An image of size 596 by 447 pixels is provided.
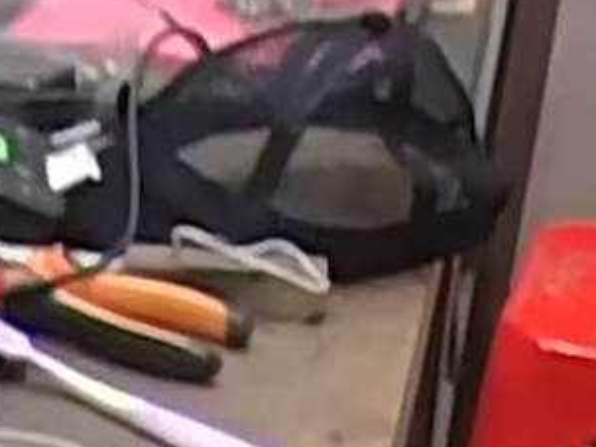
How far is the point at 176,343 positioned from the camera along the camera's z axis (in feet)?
2.27

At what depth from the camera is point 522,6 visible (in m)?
1.65

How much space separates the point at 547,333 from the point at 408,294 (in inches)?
23.97

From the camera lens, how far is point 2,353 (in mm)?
672

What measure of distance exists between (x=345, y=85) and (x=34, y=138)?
0.567ft

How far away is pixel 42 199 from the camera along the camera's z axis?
0.77 metres

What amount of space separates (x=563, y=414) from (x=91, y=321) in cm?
73.3

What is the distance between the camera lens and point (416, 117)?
2.870ft

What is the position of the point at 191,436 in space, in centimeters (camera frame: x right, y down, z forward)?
(-4.3, 8.6, 62.9)

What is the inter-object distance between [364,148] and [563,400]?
51.4cm

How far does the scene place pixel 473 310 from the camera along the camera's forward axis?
6.218 feet

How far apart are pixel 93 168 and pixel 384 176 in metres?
0.20

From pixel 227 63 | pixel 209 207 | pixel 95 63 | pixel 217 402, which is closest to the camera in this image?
pixel 217 402

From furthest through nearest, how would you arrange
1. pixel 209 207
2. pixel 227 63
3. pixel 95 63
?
pixel 95 63 → pixel 227 63 → pixel 209 207

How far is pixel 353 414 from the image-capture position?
2.207ft

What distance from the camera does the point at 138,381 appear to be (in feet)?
2.19

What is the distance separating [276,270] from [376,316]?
0.192 ft

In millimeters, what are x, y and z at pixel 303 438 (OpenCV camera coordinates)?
(2, 91, 658)

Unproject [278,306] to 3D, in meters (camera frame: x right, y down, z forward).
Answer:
(-0.009, 0.039, 0.726)

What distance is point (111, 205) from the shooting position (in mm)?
771

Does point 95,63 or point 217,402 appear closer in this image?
point 217,402
